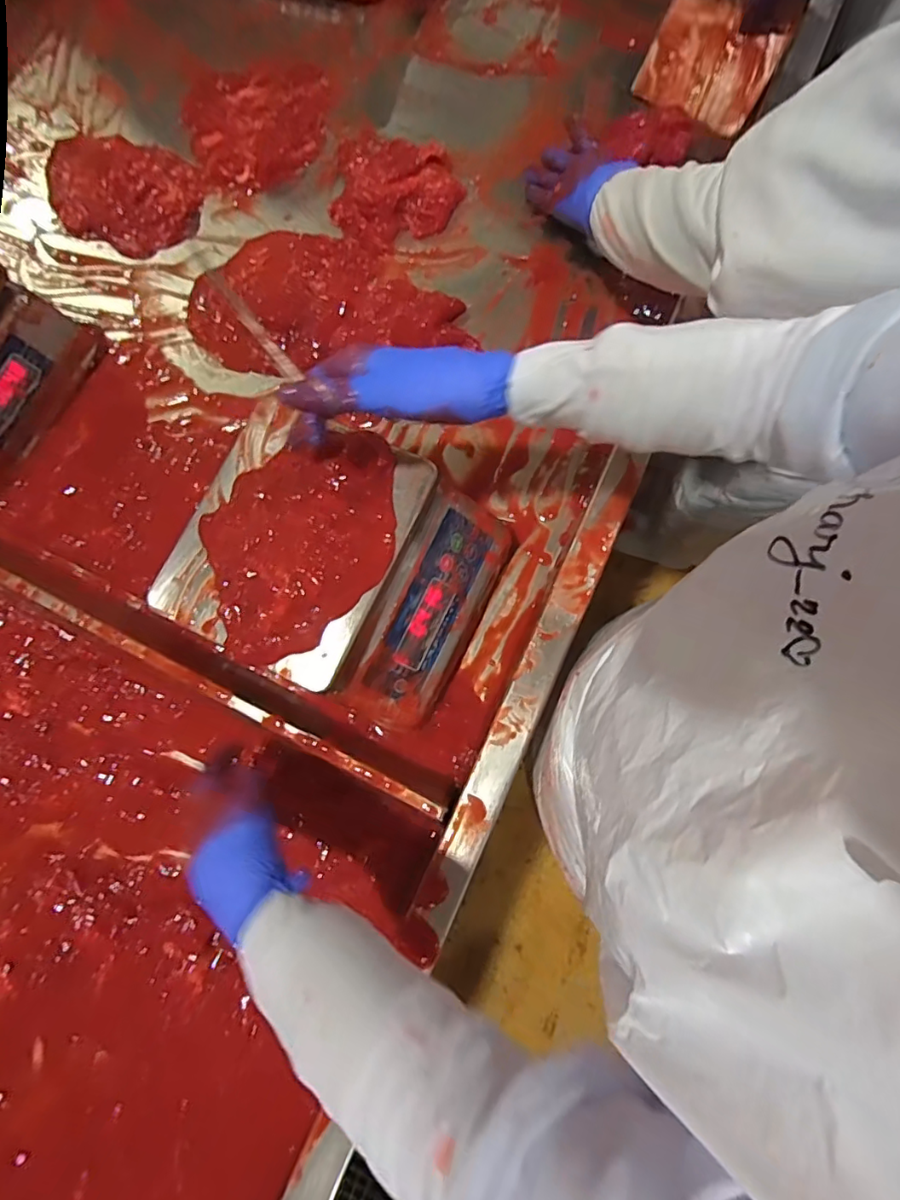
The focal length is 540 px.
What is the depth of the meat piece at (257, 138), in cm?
72.3
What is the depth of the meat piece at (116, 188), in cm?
70.7
